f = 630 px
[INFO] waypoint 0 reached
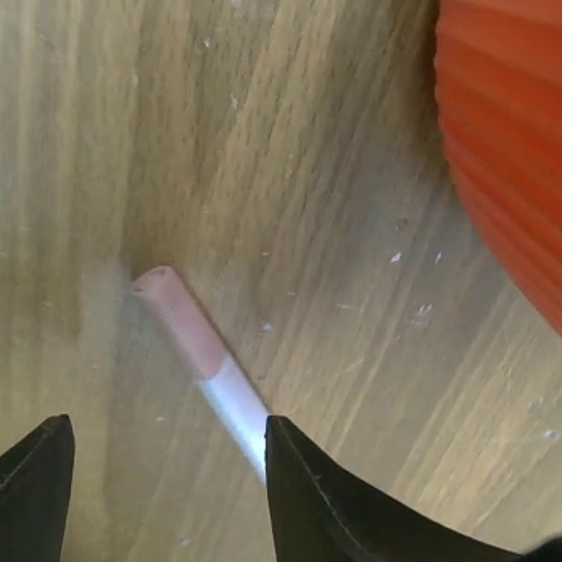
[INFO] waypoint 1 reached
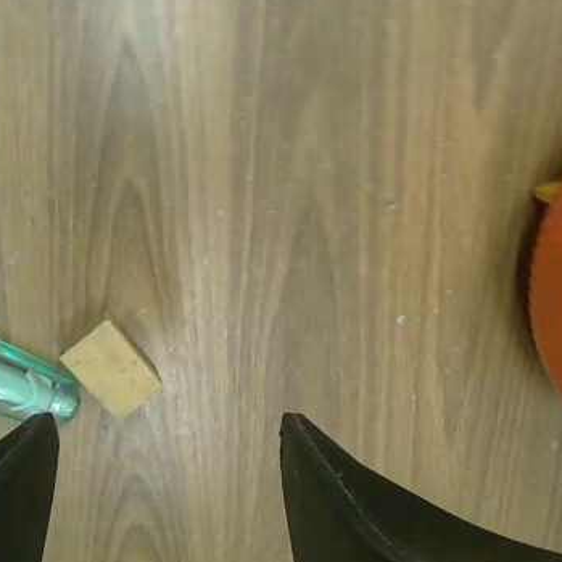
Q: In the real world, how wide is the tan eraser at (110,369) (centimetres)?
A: 3.1
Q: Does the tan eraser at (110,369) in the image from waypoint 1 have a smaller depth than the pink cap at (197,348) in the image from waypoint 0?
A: No
